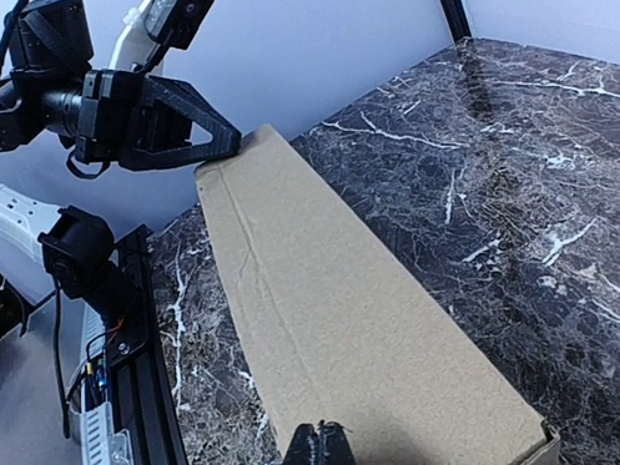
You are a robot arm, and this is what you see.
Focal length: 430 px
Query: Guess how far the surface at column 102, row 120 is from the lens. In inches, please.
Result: 10.1 inches
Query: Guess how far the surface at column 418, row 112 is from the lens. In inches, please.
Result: 23.0 inches
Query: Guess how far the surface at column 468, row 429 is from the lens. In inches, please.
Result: 3.5 inches
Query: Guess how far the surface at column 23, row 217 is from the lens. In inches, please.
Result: 16.7 inches
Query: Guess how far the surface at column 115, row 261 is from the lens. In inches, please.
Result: 26.0 inches
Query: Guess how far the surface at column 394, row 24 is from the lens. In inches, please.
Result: 28.8 inches
